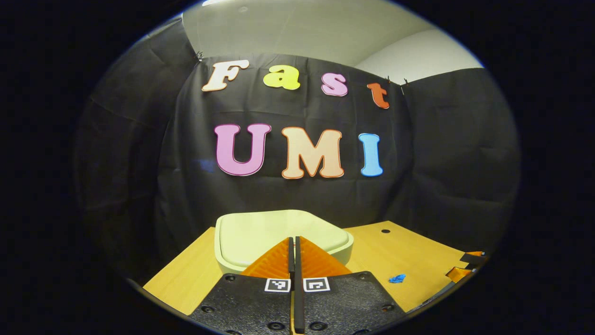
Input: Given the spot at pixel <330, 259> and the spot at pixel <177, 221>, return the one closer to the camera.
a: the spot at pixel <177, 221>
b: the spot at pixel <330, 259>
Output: b
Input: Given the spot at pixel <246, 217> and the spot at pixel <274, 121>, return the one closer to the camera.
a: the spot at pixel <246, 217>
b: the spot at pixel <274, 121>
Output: a
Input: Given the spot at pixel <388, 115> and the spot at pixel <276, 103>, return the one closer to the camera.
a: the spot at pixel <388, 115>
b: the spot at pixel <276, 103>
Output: b
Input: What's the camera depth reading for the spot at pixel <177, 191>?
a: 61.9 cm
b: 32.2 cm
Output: a
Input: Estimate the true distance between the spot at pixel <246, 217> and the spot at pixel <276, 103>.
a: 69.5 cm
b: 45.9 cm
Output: a
